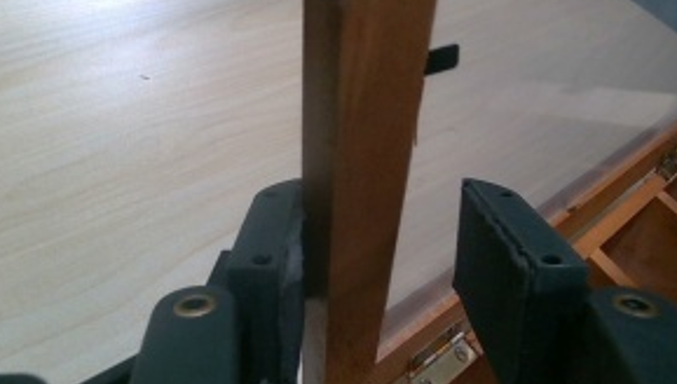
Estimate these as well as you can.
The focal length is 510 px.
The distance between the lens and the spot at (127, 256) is 20 cm.
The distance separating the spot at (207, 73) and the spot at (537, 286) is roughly 24 cm.
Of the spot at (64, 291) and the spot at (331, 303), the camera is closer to the spot at (331, 303).
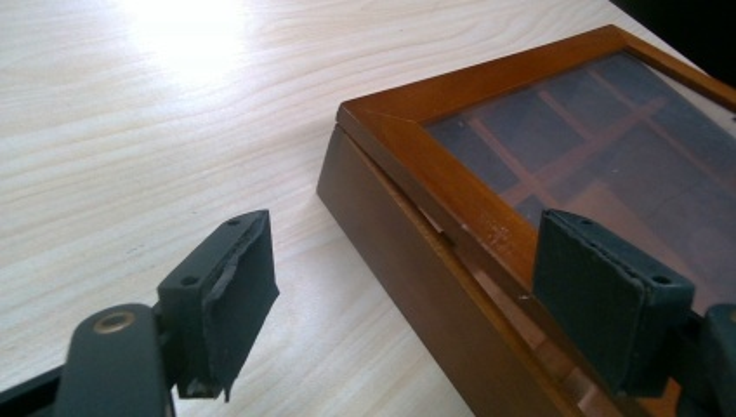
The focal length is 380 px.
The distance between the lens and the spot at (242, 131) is 21 cm.
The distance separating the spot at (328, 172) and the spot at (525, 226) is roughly 9 cm.
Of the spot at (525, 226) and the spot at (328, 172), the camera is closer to the spot at (525, 226).
